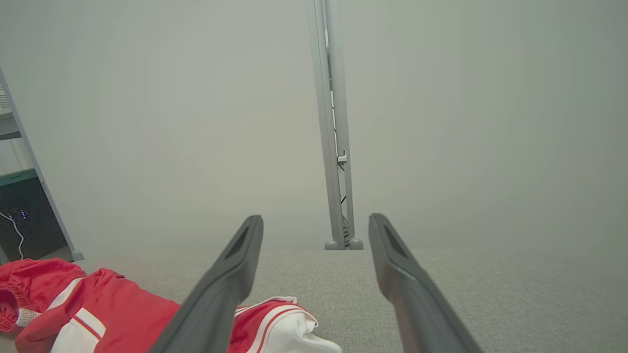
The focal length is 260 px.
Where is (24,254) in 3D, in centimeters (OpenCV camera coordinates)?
(-175.2, 46.5, 147.0)

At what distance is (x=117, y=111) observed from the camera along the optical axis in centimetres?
77.8

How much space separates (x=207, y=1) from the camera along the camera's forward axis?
667 mm

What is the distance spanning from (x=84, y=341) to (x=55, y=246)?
2.10m

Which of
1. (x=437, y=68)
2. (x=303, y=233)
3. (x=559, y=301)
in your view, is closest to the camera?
(x=559, y=301)

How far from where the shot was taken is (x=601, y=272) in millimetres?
343

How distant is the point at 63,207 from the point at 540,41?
148.1cm

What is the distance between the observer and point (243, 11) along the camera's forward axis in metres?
0.66

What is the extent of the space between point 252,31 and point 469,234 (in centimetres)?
77.2

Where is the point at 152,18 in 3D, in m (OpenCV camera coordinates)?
(-0.416, -0.407, 0.695)

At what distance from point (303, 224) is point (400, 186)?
295mm

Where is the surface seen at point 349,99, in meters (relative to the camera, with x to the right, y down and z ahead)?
(0.086, -0.191, 0.678)

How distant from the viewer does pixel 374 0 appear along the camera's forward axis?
617 millimetres

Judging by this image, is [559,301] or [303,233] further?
[303,233]

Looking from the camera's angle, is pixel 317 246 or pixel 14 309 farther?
pixel 317 246

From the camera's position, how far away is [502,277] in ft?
1.15

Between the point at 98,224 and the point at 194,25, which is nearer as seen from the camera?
the point at 194,25

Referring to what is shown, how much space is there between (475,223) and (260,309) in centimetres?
65.7

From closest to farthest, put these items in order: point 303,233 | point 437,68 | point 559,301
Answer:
point 559,301 → point 437,68 → point 303,233

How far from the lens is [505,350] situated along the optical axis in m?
0.24

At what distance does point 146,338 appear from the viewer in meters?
0.25

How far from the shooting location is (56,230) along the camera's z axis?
66.73 inches

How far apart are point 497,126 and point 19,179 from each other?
2408 mm
